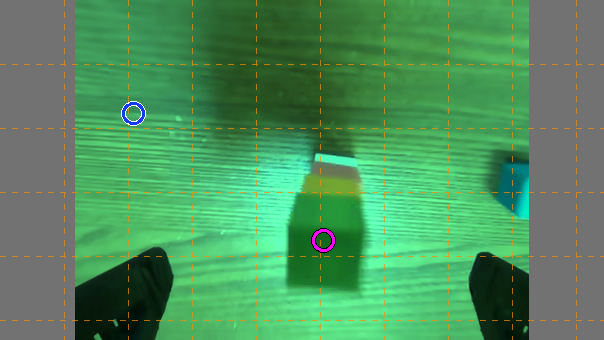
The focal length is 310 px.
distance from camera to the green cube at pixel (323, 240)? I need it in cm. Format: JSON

{"answer_cm": 10.5}

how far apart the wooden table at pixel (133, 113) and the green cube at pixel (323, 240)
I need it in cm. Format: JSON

{"answer_cm": 15.8}

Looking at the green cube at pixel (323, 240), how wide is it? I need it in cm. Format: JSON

{"answer_cm": 2.5}

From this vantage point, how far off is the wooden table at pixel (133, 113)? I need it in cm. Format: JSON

{"answer_cm": 19.2}

